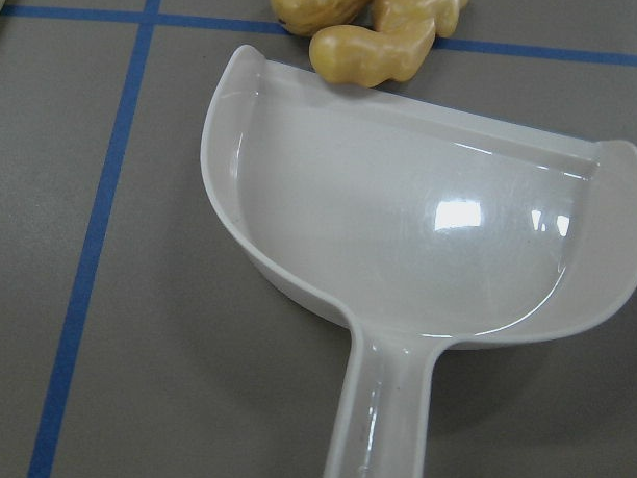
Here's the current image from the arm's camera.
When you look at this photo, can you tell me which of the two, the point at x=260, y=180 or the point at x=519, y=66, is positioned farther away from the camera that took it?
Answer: the point at x=519, y=66
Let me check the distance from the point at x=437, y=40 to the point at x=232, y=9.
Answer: 141 millimetres
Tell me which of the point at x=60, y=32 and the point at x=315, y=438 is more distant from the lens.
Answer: the point at x=60, y=32
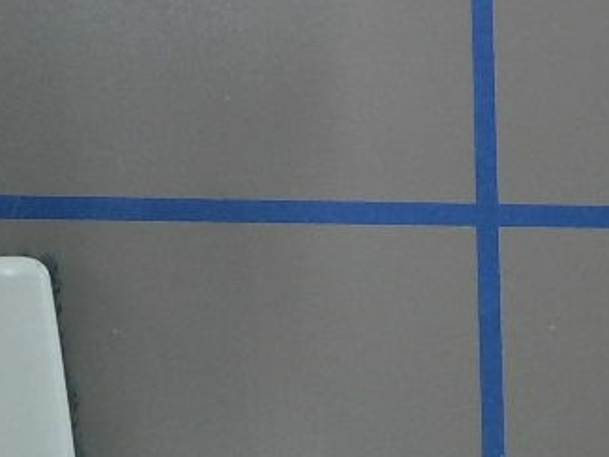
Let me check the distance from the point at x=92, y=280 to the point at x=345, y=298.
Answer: 108 millimetres
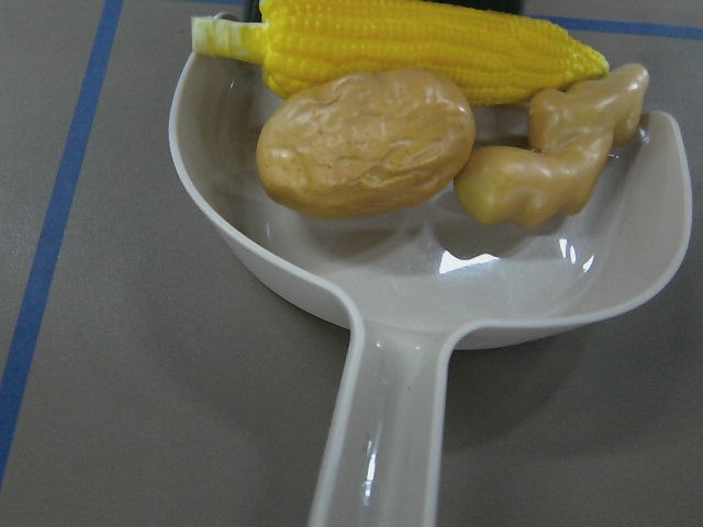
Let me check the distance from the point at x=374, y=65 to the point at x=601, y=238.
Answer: 139 millimetres
